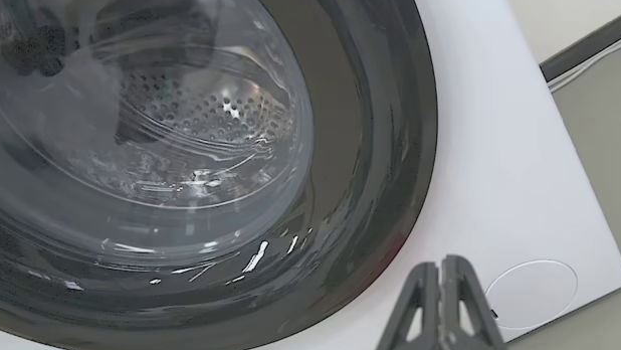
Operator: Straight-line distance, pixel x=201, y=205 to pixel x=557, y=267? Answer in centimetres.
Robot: Roughly 35.9 centimetres.
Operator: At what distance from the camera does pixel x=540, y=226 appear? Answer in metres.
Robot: I'd say 0.446 metres.
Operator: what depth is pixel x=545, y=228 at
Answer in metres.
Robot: Depth: 0.447 metres.
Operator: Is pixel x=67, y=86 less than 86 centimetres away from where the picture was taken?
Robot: yes
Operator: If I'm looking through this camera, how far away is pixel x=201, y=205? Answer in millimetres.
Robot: Approximately 492 millimetres.
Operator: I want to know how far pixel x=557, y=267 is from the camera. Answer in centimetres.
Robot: It's roughly 47.6 centimetres from the lens.
